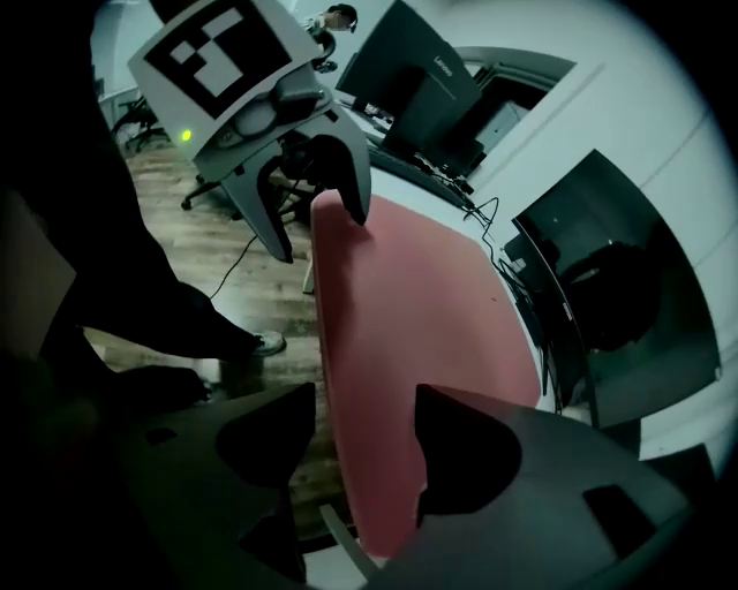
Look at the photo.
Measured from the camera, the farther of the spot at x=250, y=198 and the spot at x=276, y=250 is the spot at x=276, y=250.
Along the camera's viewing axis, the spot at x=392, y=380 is 13.2 cm out.
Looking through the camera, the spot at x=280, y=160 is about 10.7 cm away.
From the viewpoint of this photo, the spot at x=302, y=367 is 84.3 cm away.
